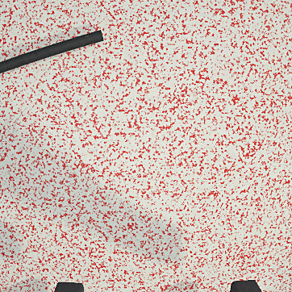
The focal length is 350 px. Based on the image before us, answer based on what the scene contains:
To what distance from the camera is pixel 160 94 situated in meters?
0.145

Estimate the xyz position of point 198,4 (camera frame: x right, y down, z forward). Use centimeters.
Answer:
(2.2, -6.0, 13.9)

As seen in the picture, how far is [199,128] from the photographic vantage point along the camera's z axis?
148 millimetres

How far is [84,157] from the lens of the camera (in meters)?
0.148

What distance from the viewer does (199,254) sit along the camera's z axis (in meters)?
0.159

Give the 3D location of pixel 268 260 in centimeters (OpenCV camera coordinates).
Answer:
(6.1, 5.6, 16.1)

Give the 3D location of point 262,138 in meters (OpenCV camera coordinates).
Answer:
(0.052, -0.004, 0.150)

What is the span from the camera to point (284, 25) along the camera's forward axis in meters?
0.142

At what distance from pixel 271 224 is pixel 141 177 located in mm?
66

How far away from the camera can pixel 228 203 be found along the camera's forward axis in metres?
0.155

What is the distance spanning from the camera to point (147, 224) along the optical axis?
0.508 ft

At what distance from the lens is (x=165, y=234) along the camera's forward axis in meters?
0.156

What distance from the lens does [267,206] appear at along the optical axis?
15.6 cm
